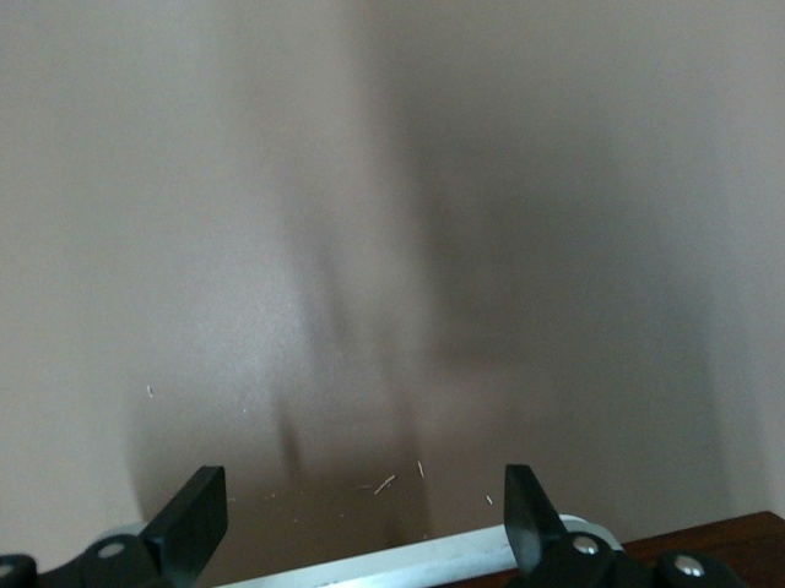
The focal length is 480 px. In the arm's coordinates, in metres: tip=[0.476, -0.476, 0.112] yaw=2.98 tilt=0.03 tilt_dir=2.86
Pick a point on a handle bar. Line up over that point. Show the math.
Handle bar: pixel (405, 562)
Where the gripper would land: (372, 384)
Error right in the image ≈ 0.012 m
Error up in the image ≈ -0.015 m
Image right, in the arm's axes = (cos(yaw), sin(yaw)) = (cos(2.98), sin(2.98)) = (-0.987, 0.161)
Image up, in the arm's axes = (-sin(yaw), cos(yaw)) = (-0.161, -0.987)
Move = error right × image right + error up × image up = 0.012 × (-0.987, 0.161) + (-0.015) × (-0.161, -0.987) = (-0.009, 0.017) m
Goal = tip + move = (0.476, -0.476) + (-0.009, 0.017) = (0.467, -0.459) m
Distance to move = √((-0.009)² + 0.017²) = 0.019 m
Lined up before moving (within 0.02 m)? 0.019 < 0.02, so yes
